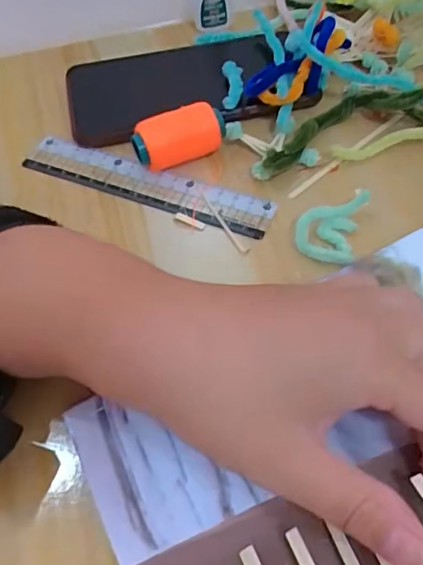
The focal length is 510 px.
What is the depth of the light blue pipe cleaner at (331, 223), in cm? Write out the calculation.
Edge pixels: (298, 250), (368, 191)
Real size ≈ 5.2 cm
Size in pixels = √((368 − 298)² + (250 − 191)²) = 92 px
Distance = focal length × real size ÷ size in pixels = 510 × 5.2 ÷ 92 = 28.8 cm
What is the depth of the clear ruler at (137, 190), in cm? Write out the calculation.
Edge pixels: (35, 150), (268, 222)
Real size ≈ 14.8 cm
Size in pixels = √((268 − 35)² + (222 − 150)²) = 244 px
Distance = focal length × real size ÷ size in pixels = 510 × 14.8 ÷ 244 = 30.9 cm
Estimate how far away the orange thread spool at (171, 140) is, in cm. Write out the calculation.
Edge pixels: (135, 151), (220, 122)
Real size ≈ 5.5 cm
Size in pixels = √((220 − 135)² + (151 − 122)²) = 90 px
Distance = focal length × real size ÷ size in pixels = 510 × 5.5 ÷ 90 = 31.2 cm
